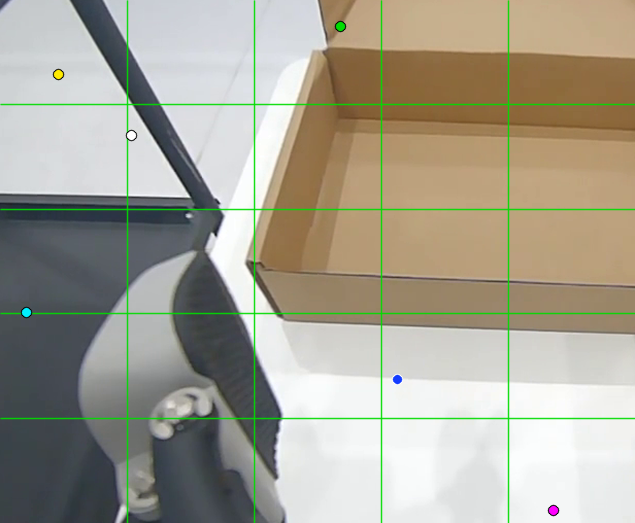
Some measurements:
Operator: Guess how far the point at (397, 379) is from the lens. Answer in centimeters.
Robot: Around 29.7 cm
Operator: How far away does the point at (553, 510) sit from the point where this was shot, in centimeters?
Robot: Around 23.9 cm
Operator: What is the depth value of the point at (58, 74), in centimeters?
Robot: Around 152.9 cm
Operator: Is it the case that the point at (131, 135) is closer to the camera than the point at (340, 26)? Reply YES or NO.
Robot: NO
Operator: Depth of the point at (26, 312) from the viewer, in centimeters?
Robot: Around 58.9 cm
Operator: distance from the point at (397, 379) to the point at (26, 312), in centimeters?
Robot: Around 45.7 cm
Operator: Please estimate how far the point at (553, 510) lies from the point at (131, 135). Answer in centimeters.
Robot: Around 133.2 cm
